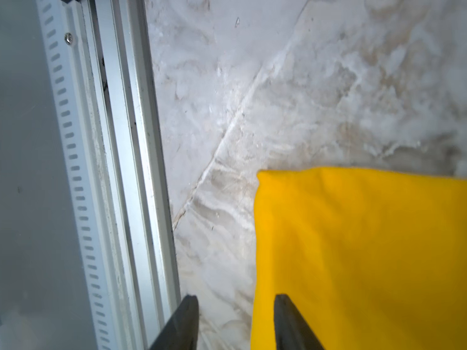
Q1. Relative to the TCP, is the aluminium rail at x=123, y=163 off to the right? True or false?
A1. False

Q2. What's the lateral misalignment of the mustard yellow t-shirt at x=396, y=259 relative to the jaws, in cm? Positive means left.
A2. -8.7

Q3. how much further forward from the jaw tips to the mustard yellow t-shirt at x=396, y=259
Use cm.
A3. 2.5

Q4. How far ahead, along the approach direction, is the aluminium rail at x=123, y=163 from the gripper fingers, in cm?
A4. 13.0

